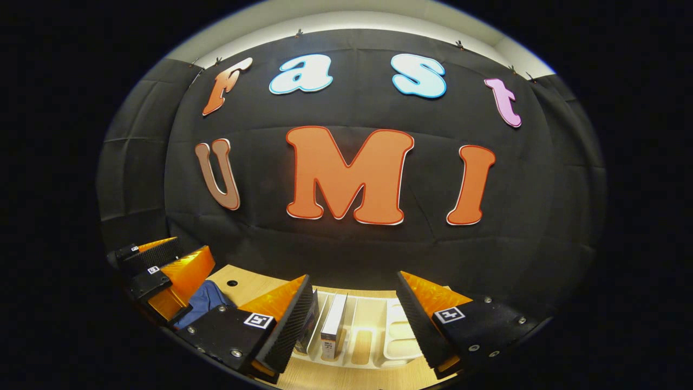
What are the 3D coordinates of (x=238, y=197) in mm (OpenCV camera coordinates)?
(-345, -10, 475)

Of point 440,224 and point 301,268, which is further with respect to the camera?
point 301,268

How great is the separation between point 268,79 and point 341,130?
39.8 cm

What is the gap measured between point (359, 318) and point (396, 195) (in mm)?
418

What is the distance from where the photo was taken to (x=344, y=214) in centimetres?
49.2

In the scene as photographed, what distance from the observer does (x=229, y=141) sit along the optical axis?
0.471 m

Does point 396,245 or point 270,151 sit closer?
point 270,151

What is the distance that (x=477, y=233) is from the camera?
487mm

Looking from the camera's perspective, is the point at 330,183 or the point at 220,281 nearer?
the point at 330,183

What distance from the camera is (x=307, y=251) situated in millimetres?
570

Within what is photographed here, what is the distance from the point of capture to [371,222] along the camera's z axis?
495 mm

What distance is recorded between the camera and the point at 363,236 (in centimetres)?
52.2

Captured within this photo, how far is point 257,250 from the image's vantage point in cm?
60.6

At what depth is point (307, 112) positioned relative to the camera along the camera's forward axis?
16.85 inches

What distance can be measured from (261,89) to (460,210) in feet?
2.703

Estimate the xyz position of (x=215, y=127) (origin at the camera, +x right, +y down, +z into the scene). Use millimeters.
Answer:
(-516, -326, 476)

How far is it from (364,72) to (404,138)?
281 millimetres
